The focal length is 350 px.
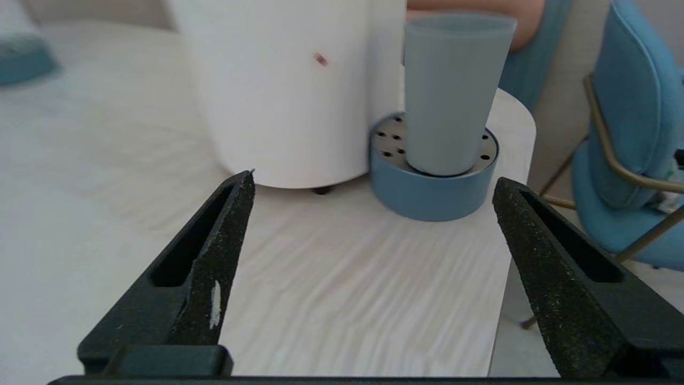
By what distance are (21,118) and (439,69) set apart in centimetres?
63.3

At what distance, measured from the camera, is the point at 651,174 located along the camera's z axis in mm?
594

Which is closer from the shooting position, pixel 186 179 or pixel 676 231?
pixel 186 179

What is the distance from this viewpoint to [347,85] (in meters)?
0.278

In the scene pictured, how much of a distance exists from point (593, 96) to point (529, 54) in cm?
25.5

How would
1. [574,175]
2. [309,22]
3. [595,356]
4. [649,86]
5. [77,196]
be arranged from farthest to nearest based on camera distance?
[574,175]
[649,86]
[77,196]
[309,22]
[595,356]

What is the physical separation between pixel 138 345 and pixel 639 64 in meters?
0.774

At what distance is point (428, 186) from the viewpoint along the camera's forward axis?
0.972ft

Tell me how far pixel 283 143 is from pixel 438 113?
133mm

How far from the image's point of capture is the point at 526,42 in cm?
95.0

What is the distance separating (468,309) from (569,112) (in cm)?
104.9

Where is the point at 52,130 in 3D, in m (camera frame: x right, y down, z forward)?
(-0.420, -0.101, 0.508)

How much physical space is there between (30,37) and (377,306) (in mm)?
781

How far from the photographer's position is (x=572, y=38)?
0.925m

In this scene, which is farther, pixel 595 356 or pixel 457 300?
pixel 457 300

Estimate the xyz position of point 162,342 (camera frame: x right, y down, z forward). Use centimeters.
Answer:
(-3.6, 2.9, 7.0)

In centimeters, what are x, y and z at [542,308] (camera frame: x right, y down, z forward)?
(5.9, 3.2, 10.1)

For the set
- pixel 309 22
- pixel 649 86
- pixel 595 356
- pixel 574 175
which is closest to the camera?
pixel 595 356

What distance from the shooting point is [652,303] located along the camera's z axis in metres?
0.078

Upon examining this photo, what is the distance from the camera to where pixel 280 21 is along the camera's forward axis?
24.0cm

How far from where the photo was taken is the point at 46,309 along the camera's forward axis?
0.270 m

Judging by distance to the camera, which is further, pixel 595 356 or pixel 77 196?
pixel 77 196

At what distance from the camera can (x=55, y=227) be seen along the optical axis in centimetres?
35.1
